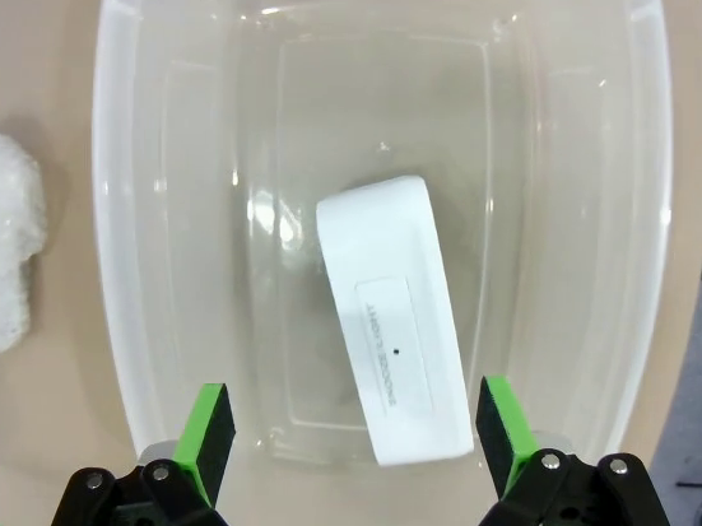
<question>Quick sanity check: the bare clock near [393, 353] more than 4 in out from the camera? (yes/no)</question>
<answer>Yes.</answer>
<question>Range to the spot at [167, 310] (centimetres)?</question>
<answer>27.6 cm.</answer>
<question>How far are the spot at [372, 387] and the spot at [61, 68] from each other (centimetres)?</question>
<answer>27.3 cm.</answer>
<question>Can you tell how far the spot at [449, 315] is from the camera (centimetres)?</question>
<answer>18.8 cm.</answer>
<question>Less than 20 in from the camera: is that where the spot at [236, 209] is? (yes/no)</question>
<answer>Yes.</answer>
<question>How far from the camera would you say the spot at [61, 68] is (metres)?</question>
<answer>0.243 m.</answer>
